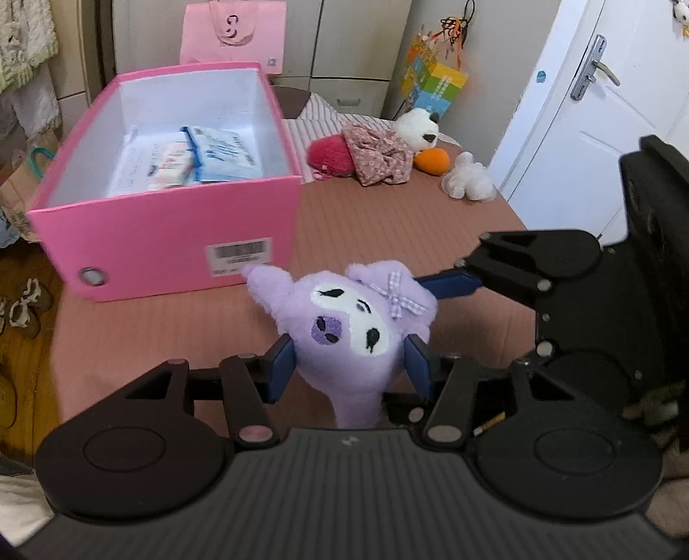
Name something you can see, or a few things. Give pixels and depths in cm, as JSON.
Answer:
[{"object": "pink storage box", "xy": [172, 241], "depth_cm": 20.2}, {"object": "white door", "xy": [594, 120], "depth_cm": 69.3}, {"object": "purple plush toy", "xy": [353, 327], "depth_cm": 14.5}, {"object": "red plush", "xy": [327, 153], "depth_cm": 37.9}, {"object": "brown worktop", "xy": [387, 224], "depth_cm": 36.1}, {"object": "orange ball", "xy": [432, 161], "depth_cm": 43.3}]

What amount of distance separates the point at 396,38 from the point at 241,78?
3.180 ft

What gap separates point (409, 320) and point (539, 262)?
0.274 feet

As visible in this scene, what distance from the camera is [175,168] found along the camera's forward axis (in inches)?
12.37

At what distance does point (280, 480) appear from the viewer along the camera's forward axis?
46 mm

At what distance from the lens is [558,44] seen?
19.83 inches

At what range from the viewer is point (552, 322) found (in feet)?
0.426

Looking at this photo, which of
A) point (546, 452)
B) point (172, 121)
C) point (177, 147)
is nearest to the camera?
point (546, 452)

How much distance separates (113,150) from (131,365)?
0.284 meters

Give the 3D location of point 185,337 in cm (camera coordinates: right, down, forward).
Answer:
(-12.9, 5.7, 22.8)

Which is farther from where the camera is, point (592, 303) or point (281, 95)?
point (281, 95)

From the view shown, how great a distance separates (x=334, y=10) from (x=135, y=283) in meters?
1.110

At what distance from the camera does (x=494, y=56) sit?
669 millimetres

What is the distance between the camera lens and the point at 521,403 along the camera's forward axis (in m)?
0.065

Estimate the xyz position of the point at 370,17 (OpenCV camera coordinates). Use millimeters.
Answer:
(84, -908, 912)

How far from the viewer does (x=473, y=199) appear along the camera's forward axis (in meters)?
0.418

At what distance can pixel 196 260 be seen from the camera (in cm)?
22.6

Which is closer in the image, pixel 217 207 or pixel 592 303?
pixel 592 303
